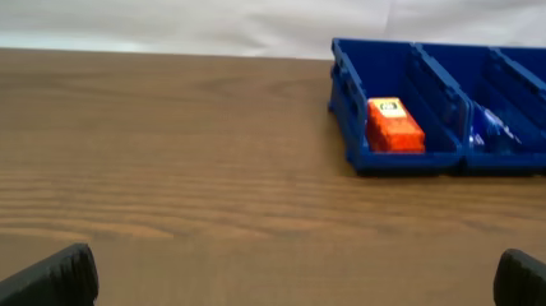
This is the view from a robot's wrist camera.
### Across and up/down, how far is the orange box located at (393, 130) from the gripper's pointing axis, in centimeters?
8.2 cm to the right; 10.8 cm down

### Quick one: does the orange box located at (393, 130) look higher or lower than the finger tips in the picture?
higher

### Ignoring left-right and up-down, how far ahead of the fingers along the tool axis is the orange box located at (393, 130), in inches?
about 11.0 in

